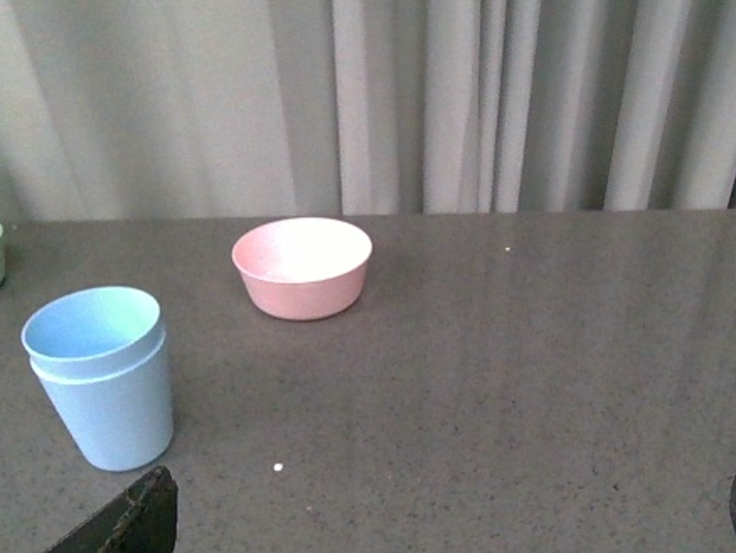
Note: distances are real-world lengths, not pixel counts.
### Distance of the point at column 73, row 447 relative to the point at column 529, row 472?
~297 millimeters

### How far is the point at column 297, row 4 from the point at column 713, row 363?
~490 millimeters

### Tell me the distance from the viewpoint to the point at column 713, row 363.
Maybe 501 millimeters.

